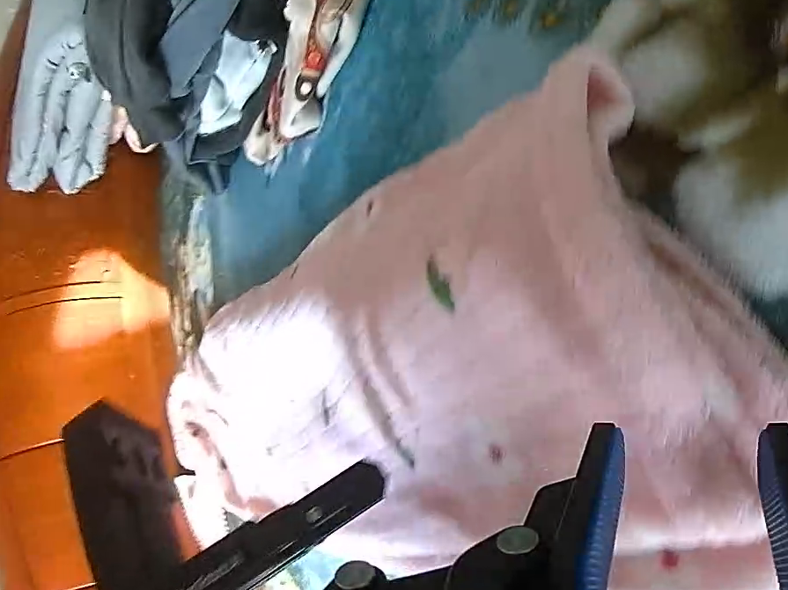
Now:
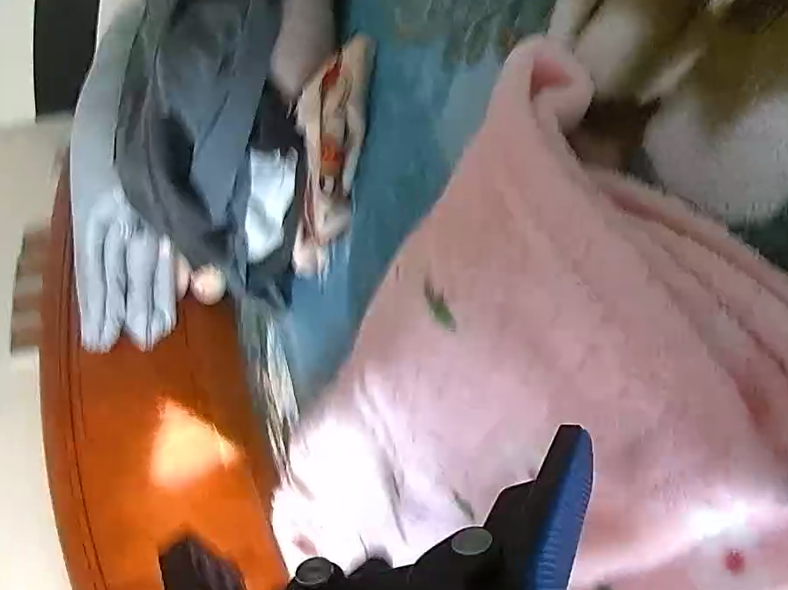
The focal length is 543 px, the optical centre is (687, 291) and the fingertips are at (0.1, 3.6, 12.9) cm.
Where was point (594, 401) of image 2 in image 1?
[581, 408]
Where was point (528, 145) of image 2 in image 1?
[576, 159]
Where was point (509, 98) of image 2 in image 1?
[567, 103]
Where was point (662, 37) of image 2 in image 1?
[719, 91]
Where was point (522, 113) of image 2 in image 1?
[577, 126]
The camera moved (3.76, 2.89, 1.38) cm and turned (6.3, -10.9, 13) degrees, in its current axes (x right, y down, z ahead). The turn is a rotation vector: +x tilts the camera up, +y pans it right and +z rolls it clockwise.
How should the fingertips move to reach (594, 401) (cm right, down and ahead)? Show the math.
Same point in image 1: (581, 408)
Lens distortion: small
With the camera's turn undone = (581, 408) rotated by (-6.3, 10.9, -13) degrees = (719, 480)
Parallax in x = 719 − 594 = 125 px
Pixels from centre = 719 − 687 = 32 px
Depth = (focal length × move right − pixels from centre × move ahead) / parallax = (543 × 3.76 − 32 × 1.38) / 125 = (2041.68 − 44.16) / 125 = 1997.52 / 125 = 16.0 cm
Right of the camera = (x − centre x) × depth / focal length = (594 − 687) × 16.0 / 543 = -2.7 cm
Down from the camera = (y − centre y) × depth / focal length = (401 − 291) × 16.0 / 543 = 3.2 cm
Offset = (right, down, depth) − fingertips = (-2.7, 3.2, 16.0) − (0.1, 3.6, 12.9) = (-2.8, -0.4, 3.1) cm
Between the fingers? no
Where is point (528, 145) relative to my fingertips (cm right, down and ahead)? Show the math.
Same point in image 1: (576, 159)
Lens distortion: small
With the camera's turn undone = (576, 159) rotated by (-6.3, 10.9, -13) degrees = (662, 238)
Parallax in x = 662 − 528 = 134 px
Pixels from centre = 662 − 687 = -25 px
Depth = (focal length × move right − pixels from centre × move ahead) / parallax = (543 × 3.76 − (-25) × 1.38) / 134 = (2041.68 − (-34.5)) / 134 = 2076.18 / 134 = 15.5 cm
Right of the camera ≈ -4.8 cm
Down from the camera ≈ -4.4 cm
Offset = (right, down, depth) − fingertips = (-4.8, -4.4, 15.5) − (0.1, 3.6, 12.9) = (-4.9, -8.0, 2.6) cm
Between the fingers? no
